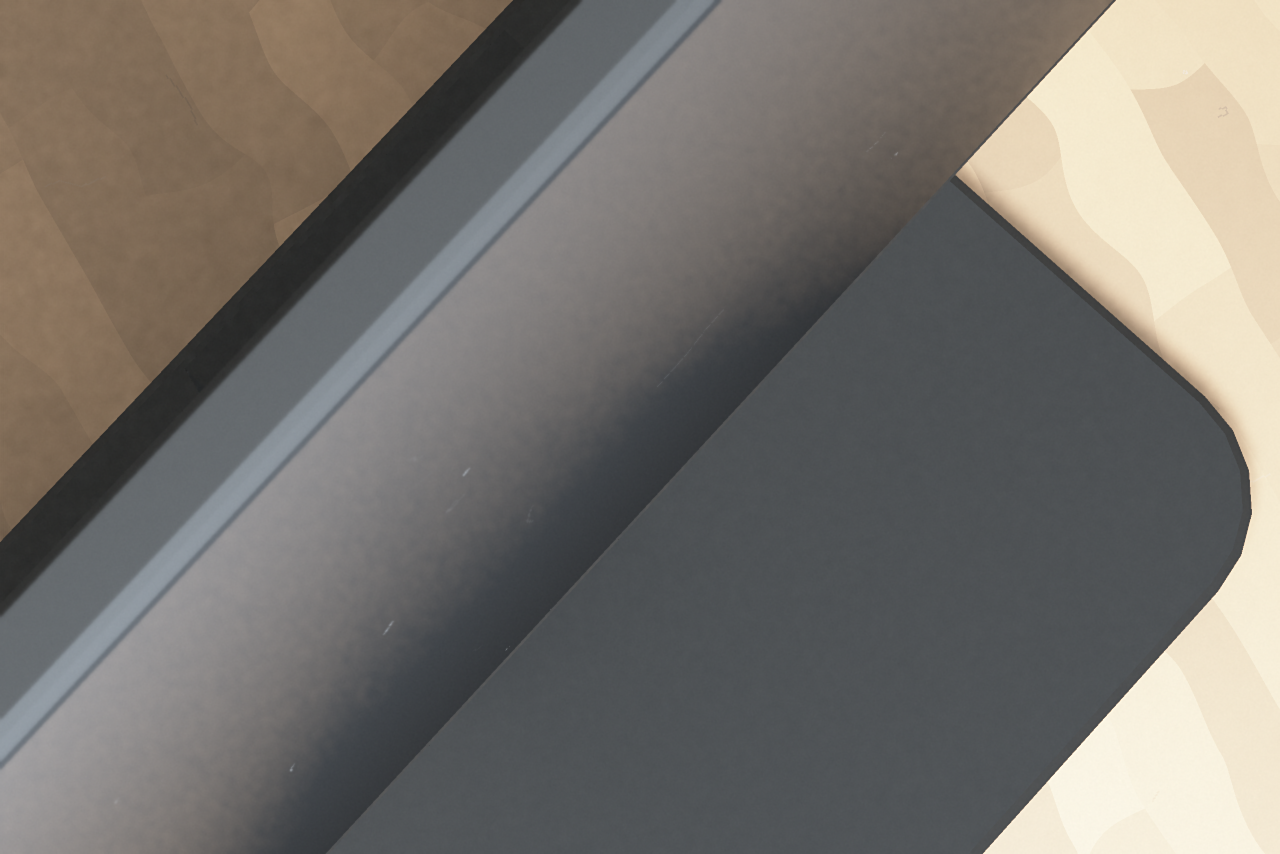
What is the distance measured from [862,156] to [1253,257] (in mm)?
236

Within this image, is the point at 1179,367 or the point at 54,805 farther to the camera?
the point at 1179,367

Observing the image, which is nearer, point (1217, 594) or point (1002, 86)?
point (1002, 86)

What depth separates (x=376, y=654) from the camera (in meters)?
0.516

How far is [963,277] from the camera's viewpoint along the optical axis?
2.485ft

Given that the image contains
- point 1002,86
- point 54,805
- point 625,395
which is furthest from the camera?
point 1002,86

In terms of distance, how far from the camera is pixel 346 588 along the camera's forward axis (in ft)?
1.470

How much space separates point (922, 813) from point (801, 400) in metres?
0.078

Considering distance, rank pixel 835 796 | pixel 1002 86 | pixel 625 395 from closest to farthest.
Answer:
pixel 625 395 < pixel 1002 86 < pixel 835 796

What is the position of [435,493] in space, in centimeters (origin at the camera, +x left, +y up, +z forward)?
(2.2, -0.7, 45.0)

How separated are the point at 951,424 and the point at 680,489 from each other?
0.168 ft

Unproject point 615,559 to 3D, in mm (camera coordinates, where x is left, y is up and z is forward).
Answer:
(4, -24, 749)

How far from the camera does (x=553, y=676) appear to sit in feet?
2.446

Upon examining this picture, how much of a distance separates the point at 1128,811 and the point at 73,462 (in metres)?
0.204

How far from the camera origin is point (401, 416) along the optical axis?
0.391m

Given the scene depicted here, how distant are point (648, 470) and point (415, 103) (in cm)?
15.8

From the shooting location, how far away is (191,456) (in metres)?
0.350

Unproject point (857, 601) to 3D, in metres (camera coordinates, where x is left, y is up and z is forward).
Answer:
(-0.040, -0.032, 0.748)

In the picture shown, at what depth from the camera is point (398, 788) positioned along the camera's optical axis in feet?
2.436

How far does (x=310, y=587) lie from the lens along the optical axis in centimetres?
42.5

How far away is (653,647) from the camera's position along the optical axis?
29.39 inches

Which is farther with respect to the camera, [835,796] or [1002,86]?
[835,796]

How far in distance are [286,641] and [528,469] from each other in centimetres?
6.9
